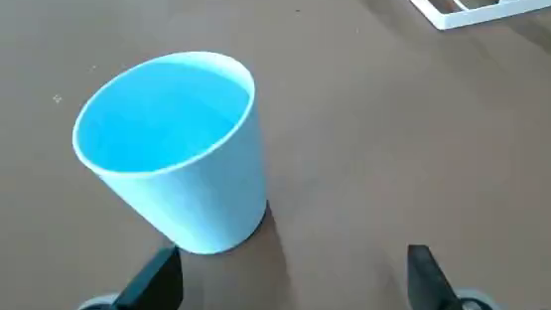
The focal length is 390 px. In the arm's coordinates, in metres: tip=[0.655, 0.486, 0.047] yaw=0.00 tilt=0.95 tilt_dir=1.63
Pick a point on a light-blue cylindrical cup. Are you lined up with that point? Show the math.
Light-blue cylindrical cup: at (169, 132)
Where the gripper would land if lowered vertically: (308, 290)
Offset right in the image ≈ -0.071 m
Offset up in the image ≈ 0.067 m
Image right, in the arm's axes = (cos(yaw), sin(yaw)) = (cos(0.00), sin(0.00)) = (1.000, 0.000)
Image up, in the arm's axes = (-sin(yaw), cos(yaw)) = (0.000, 1.000)
Move = offset right × image right + offset up × image up = -0.071 × (1.000, 0.000) + 0.067 × (0.000, 1.000) = (-0.071, 0.067) m
Goal = tip + move = (0.655, 0.486) + (-0.071, 0.067) = (0.584, 0.553) m
Distance to move = √((-0.071)² + 0.067²) = 0.098 m
Lined up (within 0.02 m)? 0.098 ≥ 0.02, so no
